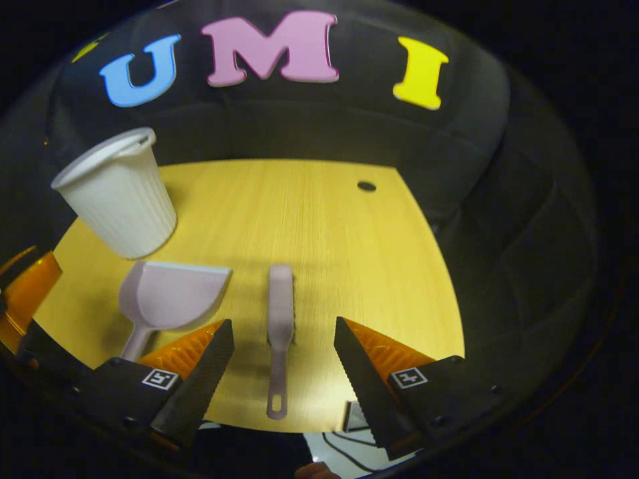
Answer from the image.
[INFO] depth reading for the surface at column 361, row 352 (mm): 98
[INFO] the surface at column 292, row 255–the surface at column 210, row 213 distance (mm): 198
[INFO] line length the surface at column 357, row 263 to the surface at column 220, row 341 (mm): 284
[INFO] the surface at column 210, row 213 depth (mm): 383
